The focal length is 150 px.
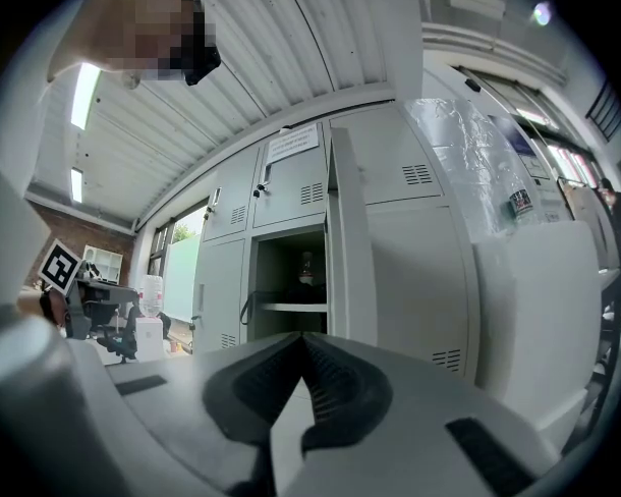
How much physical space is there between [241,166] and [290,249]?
438mm

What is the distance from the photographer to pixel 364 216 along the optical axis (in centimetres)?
11.9

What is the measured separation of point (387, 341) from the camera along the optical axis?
0.27m

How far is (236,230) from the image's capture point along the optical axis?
19.85 inches

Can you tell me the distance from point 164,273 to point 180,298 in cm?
79.5

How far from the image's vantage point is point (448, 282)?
25.4 centimetres

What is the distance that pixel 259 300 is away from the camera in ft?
1.48

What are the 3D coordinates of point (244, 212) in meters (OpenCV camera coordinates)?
(-0.233, -0.130, 0.514)

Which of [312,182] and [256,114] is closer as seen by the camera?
[312,182]

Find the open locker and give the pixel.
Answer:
(286, 283)

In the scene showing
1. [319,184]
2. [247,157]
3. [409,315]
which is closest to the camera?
[409,315]

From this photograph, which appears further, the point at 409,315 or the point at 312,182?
the point at 312,182

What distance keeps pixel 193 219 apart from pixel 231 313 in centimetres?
232.2

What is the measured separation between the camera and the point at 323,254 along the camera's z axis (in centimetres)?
60.9

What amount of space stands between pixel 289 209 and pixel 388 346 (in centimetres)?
42.7

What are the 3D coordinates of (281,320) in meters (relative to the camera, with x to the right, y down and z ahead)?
(-0.112, 0.279, 0.556)

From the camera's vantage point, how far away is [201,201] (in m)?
1.99

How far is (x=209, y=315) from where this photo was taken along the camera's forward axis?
457 millimetres
